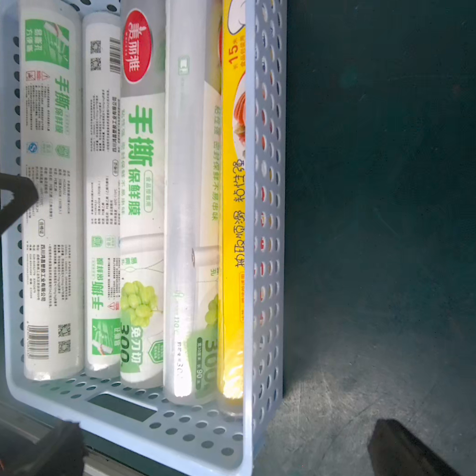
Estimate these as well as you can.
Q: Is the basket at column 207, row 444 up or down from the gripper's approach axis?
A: The gripper should go down.
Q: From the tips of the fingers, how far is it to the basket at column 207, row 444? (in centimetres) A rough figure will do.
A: It's 12 cm.
